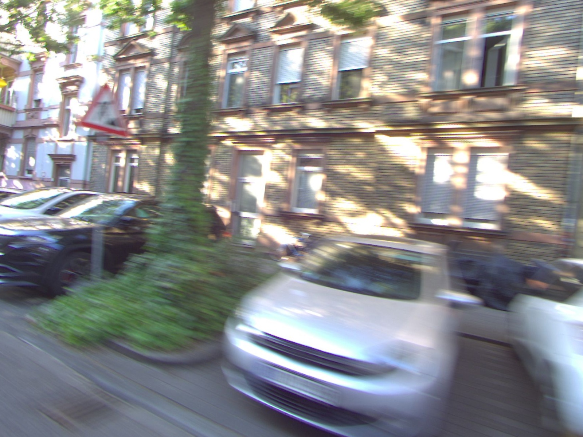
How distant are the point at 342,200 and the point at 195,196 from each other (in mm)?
7067

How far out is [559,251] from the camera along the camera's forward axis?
27.6 ft

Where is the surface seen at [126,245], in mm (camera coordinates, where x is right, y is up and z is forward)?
(-2590, -416, 5565)

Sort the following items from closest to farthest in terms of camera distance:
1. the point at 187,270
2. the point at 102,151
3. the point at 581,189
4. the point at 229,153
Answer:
the point at 187,270
the point at 581,189
the point at 229,153
the point at 102,151

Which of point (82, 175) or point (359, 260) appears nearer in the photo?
point (359, 260)

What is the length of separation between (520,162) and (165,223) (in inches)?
335

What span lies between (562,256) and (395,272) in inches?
225

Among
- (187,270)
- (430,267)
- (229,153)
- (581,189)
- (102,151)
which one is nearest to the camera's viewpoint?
(430,267)

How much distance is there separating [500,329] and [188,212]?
5.51 m

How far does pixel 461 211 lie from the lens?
9610mm

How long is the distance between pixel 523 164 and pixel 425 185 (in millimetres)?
2297

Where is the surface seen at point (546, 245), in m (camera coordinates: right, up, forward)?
(5.96, -0.61, 8.55)

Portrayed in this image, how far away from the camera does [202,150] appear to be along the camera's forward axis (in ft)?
15.6

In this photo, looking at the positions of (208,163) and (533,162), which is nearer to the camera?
(208,163)

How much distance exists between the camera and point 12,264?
15.3 ft

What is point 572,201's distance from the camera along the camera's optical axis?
27.6 ft

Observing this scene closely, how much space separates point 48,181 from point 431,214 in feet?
61.0

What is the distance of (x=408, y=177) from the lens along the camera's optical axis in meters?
10.1

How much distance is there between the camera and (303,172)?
12098 millimetres

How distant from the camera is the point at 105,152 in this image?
1652 cm

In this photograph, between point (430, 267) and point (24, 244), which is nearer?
point (430, 267)

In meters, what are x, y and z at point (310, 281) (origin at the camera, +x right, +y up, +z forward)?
(0.19, -0.61, 3.60)

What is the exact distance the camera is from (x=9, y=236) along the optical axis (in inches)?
186
